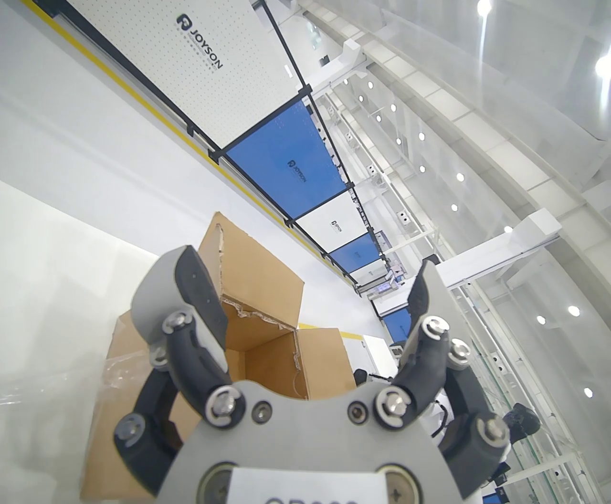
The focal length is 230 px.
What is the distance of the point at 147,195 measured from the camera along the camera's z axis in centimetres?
130.7

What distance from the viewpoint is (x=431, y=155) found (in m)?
8.679

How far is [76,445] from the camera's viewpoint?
241 mm

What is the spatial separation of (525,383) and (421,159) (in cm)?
901.4

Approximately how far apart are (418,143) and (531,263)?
5.868 metres

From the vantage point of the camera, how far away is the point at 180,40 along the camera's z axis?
1514 mm

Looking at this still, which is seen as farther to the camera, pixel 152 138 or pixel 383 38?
pixel 383 38

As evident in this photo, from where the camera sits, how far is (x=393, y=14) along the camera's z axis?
798.7 cm

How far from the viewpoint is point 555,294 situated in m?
6.309

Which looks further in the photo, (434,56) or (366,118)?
(366,118)

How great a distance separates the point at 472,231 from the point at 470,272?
2.317m

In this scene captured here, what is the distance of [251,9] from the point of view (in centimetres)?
148.9

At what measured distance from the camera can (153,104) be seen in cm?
177.5

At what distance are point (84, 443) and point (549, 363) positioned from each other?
441.18 inches

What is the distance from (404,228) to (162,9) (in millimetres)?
8678

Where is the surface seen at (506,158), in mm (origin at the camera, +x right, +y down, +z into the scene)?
(5758, -2753, 6382)

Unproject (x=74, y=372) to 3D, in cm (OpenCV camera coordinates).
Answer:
(-31.2, 15.8, 27.6)

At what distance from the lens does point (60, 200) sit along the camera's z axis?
86.0 centimetres

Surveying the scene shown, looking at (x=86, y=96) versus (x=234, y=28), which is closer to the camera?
(x=86, y=96)

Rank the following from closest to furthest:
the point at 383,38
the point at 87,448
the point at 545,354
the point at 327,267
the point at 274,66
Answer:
1. the point at 87,448
2. the point at 274,66
3. the point at 327,267
4. the point at 545,354
5. the point at 383,38

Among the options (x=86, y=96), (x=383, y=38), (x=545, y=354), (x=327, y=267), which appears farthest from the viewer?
(x=383, y=38)

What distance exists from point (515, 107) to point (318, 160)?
23.776 ft

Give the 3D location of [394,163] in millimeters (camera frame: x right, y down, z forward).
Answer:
(3663, -3867, 9931)
